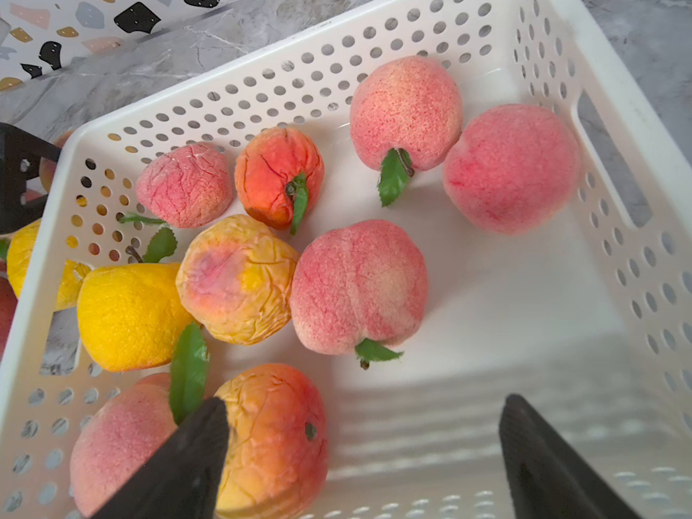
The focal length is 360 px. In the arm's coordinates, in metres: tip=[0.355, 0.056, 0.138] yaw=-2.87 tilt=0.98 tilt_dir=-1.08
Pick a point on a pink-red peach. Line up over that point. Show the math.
Pink-red peach: pixel (359, 298)
Going straight down, the gripper lands at: (435, 414)
Error right in the picture ≈ -0.022 m
Error up in the picture ≈ 0.044 m
Picture right, in the arm's axes = (cos(yaw), sin(yaw)) = (cos(-2.87), sin(-2.87)) = (-0.963, -0.268)
Picture up, in the arm's axes = (-sin(yaw), cos(yaw)) = (0.268, -0.963)
Move = error right * picture right + error up * picture up = -0.022 * (-0.963, -0.268) + 0.044 * (0.268, -0.963) = (0.033, -0.036) m
Goal = tip + move = (0.355, 0.056) + (0.033, -0.036) = (0.388, 0.020) m
Length of the move = sqrt(0.033^2 + (-0.036)^2) = 0.049 m
Lined up before the move (within 0.02 m)? 0.049 >= 0.02, so no
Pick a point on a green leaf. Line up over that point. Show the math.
Green leaf: pixel (398, 171)
Going straight down, the gripper lands at: (435, 414)
Error right in the picture ≈ -0.006 m
Error up in the picture ≈ 0.121 m
Picture right, in the arm's axes = (cos(yaw), sin(yaw)) = (cos(-2.87), sin(-2.87)) = (-0.963, -0.268)
Picture up, in the arm's axes = (-sin(yaw), cos(yaw)) = (0.268, -0.963)
Move = error right * picture right + error up * picture up = -0.006 * (-0.963, -0.268) + 0.121 * (0.268, -0.963) = (0.038, -0.115) m
Goal = tip + move = (0.355, 0.056) + (0.038, -0.115) = (0.393, -0.059) m
Length of the move = sqrt(0.038^2 + (-0.115)^2) = 0.121 m
Lined up before the move (within 0.02 m)? 0.121 >= 0.02, so no
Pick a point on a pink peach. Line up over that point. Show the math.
Pink peach: pixel (512, 166)
Going straight down, the gripper lands at: (435, 414)
Error right in the picture ≈ 0.054 m
Error up in the picture ≈ 0.096 m
Picture right, in the arm's axes = (cos(yaw), sin(yaw)) = (cos(-2.87), sin(-2.87)) = (-0.963, -0.268)
Picture up, in the arm's axes = (-sin(yaw), cos(yaw)) = (0.268, -0.963)
Move = error right * picture right + error up * picture up = 0.054 * (-0.963, -0.268) + 0.096 * (0.268, -0.963) = (-0.026, -0.107) m
Goal = tip + move = (0.355, 0.056) + (-0.026, -0.107) = (0.329, -0.051) m
Length of the move = sqrt((-0.026)^2 + (-0.107)^2) = 0.110 m
Lined up before the move (within 0.02 m)? 0.110 >= 0.02, so no
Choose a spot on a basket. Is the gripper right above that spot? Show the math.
Basket: pixel (615, 313)
Going straight down, the gripper lands at: (435, 414)
Error right in the picture ≈ 0.099 m
Error up in the picture ≈ 0.045 m
Picture right, in the arm's axes = (cos(yaw), sin(yaw)) = (cos(-2.87), sin(-2.87)) = (-0.963, -0.268)
Picture up, in the arm's axes = (-sin(yaw), cos(yaw)) = (0.268, -0.963)
Move = error right * picture right + error up * picture up = 0.099 * (-0.963, -0.268) + 0.045 * (0.268, -0.963) = (-0.083, -0.070) m
Goal = tip + move = (0.355, 0.056) + (-0.083, -0.070) = (0.272, -0.014) m
Length of the move = sqrt((-0.083)^2 + (-0.070)^2) = 0.109 m
Lined up (within 0.02 m)? 0.109 >= 0.02, so no
